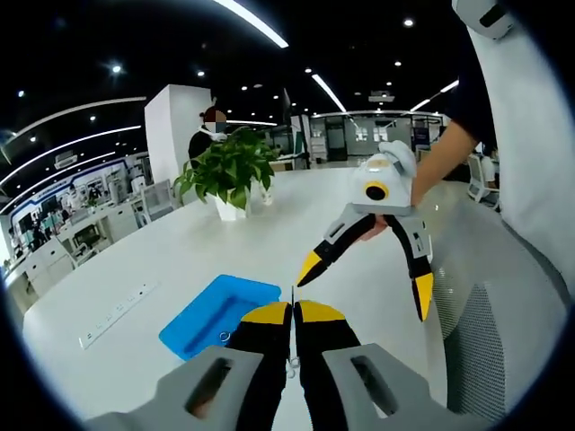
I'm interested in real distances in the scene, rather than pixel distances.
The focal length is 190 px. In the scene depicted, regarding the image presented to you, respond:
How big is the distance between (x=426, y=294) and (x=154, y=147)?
3948 millimetres

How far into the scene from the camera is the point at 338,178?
122.2 centimetres

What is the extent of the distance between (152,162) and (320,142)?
15.831 ft

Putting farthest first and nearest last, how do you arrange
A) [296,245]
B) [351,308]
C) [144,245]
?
[144,245] > [296,245] > [351,308]

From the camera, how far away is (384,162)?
18.3cm

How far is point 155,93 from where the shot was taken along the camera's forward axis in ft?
7.815

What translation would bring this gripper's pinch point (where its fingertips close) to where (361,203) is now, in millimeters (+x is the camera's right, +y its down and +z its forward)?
(80, -74, 101)

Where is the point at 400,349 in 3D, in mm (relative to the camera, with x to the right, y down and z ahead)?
(143, 175, 172)

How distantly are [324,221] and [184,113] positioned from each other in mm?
3323

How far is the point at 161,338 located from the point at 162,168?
3533 millimetres

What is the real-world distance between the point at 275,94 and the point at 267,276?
16.763 feet

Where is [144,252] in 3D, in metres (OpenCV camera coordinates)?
(-0.523, 0.130, 0.516)

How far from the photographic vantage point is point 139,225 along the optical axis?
2003 millimetres

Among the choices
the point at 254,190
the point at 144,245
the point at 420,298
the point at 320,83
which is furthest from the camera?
the point at 320,83

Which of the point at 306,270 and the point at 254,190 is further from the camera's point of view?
the point at 254,190

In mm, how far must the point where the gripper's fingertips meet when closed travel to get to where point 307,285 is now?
231

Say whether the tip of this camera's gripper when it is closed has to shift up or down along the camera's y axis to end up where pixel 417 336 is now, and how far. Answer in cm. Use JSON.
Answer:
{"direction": "down", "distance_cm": 10.9}

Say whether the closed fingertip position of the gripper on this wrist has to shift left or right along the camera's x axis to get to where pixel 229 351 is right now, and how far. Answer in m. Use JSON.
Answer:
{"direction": "left", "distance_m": 0.026}

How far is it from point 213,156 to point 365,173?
1.800ft

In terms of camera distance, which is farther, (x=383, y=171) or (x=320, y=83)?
(x=320, y=83)

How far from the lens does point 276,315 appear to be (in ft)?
0.295

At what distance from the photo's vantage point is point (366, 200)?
0.681ft

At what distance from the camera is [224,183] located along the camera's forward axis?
588mm

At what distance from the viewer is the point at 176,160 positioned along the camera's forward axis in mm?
2593

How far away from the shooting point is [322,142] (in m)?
5.719

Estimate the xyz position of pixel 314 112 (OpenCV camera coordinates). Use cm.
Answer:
(75.2, -331.5, 541.4)
